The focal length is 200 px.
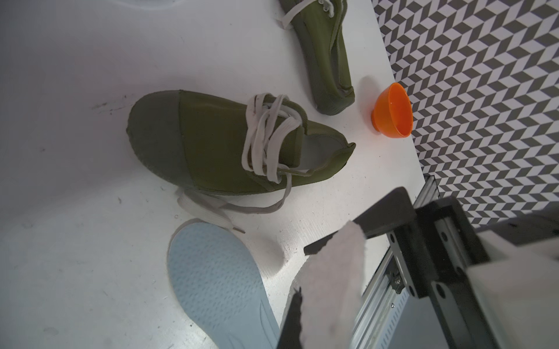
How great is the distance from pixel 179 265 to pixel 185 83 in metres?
0.186

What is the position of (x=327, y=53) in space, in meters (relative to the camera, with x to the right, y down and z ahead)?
(0.056, -0.189, 0.304)

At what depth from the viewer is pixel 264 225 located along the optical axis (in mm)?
262

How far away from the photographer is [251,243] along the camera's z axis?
0.246m

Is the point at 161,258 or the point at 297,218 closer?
the point at 161,258

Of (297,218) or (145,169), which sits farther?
(297,218)

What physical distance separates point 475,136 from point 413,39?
0.981ft

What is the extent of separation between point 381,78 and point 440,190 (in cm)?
42.2

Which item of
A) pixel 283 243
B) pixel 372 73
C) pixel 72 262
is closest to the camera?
pixel 72 262

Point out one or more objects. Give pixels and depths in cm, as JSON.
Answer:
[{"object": "green shoe", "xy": [217, 144], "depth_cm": 17.8}]

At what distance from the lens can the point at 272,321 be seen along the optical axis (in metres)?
0.242

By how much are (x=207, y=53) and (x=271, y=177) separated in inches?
7.48

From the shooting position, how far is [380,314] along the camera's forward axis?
375 mm

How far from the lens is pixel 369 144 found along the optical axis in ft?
1.458

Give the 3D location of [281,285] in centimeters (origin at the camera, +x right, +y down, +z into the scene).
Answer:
(-1.4, 13.1, 26.6)

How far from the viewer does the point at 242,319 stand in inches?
8.71

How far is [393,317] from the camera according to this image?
397mm

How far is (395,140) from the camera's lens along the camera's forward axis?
1.740 ft
